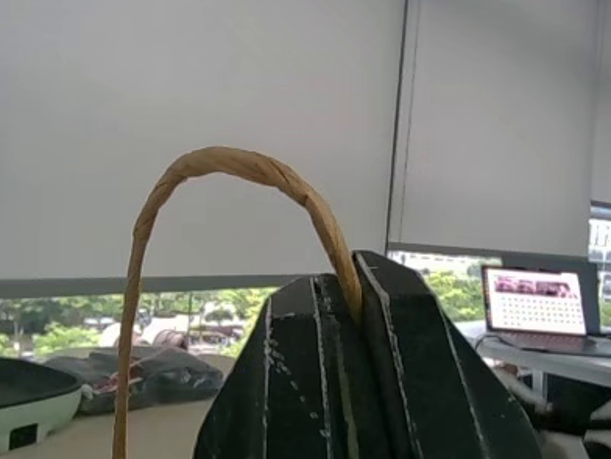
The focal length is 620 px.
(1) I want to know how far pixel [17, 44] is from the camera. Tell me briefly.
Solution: In this image, the depth of pixel [17, 44] is roughly 867 mm.
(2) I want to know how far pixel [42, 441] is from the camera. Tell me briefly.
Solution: In this image, the depth of pixel [42, 441] is roughly 556 mm.
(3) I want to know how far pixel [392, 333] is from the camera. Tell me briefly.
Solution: In this image, the depth of pixel [392, 333] is roughly 69 mm.
